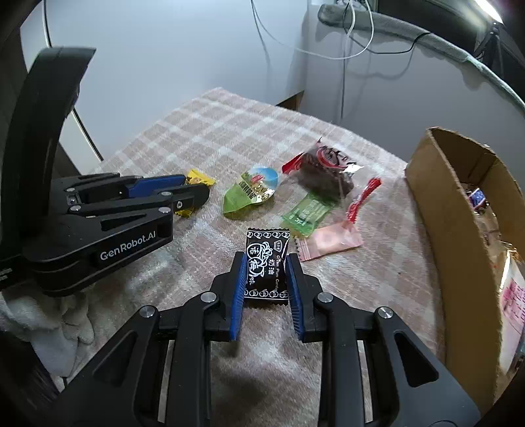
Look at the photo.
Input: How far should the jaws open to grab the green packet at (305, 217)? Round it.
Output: 2 centimeters
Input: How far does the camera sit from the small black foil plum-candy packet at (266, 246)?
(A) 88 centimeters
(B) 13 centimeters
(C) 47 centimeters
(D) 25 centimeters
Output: (B)
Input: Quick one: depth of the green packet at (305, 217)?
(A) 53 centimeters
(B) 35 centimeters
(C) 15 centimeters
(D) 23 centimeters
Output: (C)
